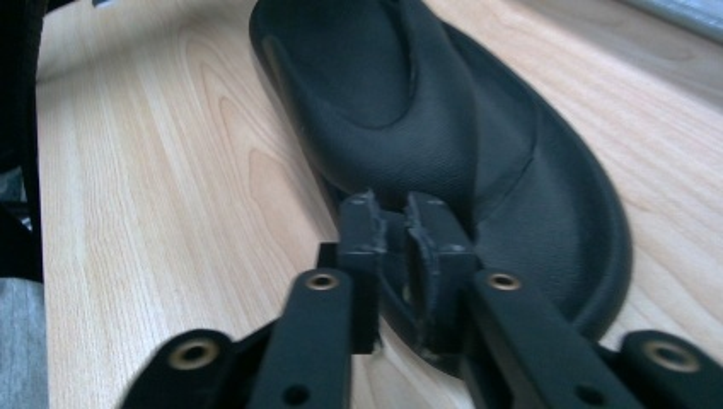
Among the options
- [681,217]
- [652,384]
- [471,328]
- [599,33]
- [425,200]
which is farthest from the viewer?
[599,33]

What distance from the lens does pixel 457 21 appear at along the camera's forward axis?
245 millimetres

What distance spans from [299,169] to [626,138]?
0.162 m

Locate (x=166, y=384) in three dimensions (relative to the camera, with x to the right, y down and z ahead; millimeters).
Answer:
(-27, 25, 52)

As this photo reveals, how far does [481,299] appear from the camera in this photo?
6.8 centimetres

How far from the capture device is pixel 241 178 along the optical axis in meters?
0.205

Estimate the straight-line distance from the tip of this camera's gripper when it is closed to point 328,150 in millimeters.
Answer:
56

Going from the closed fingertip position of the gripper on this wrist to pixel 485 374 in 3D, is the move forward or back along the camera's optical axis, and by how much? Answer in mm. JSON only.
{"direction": "back", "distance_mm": 44}

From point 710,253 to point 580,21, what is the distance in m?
0.155

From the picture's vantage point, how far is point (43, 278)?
0.675ft

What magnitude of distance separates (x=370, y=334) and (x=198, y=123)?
0.674ft

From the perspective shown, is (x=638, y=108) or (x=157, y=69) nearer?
(x=638, y=108)

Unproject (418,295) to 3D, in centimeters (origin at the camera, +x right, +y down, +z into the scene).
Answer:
(1.3, 2.0, 8.3)

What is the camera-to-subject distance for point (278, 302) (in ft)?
0.532

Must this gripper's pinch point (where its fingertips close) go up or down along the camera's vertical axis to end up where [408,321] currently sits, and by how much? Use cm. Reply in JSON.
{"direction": "down", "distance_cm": 3.4}

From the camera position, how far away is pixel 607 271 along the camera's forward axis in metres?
0.121

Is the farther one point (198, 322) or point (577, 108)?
point (577, 108)

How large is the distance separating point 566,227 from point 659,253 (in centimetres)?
3.9

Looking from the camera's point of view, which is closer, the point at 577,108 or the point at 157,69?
the point at 577,108

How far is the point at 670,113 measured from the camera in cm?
17.7

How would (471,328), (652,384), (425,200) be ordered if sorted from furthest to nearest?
(425,200)
(471,328)
(652,384)

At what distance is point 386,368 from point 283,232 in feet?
0.260

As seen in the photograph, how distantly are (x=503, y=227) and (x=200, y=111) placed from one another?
202mm

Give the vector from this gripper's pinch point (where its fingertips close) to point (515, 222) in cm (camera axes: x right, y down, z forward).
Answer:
(5.5, -0.1, 4.0)

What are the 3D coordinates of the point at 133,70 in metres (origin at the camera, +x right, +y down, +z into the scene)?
(-0.176, -0.105, 0.287)

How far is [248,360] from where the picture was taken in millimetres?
62

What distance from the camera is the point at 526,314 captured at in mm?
62
